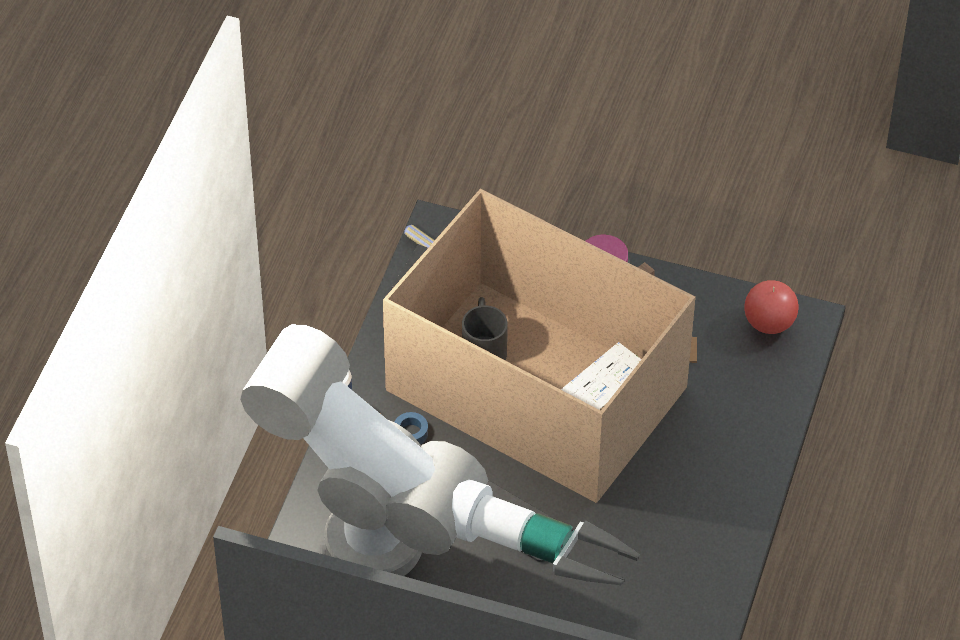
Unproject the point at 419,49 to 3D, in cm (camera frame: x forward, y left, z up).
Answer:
(602.7, 11.9, 53.3)

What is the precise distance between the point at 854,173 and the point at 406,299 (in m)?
1.533

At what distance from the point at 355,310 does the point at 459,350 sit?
3.825ft

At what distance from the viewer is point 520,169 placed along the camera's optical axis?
5.832 meters

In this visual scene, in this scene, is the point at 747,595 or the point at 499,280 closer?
the point at 747,595

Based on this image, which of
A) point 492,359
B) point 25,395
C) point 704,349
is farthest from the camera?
point 25,395

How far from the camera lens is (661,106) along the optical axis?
5935 millimetres

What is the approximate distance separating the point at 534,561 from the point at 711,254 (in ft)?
4.475

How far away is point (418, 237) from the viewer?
4.835m

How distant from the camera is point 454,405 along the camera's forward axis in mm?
4583

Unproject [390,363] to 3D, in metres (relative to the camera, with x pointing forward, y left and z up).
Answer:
(4.607, 0.135, -0.066)

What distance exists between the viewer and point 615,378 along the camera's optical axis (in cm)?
458.9

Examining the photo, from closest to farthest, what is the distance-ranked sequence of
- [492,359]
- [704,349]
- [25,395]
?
1. [492,359]
2. [704,349]
3. [25,395]

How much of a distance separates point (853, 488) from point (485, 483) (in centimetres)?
121.9

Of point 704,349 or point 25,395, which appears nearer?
point 704,349

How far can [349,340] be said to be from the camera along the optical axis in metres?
5.573

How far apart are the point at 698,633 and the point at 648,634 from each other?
0.072 m

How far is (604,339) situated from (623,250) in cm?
14.1

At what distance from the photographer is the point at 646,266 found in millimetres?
4794

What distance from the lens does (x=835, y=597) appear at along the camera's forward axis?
5230 millimetres

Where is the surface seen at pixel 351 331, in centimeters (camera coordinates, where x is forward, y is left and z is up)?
(558.6, 23.5, -2.1)

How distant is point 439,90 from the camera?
5959 millimetres
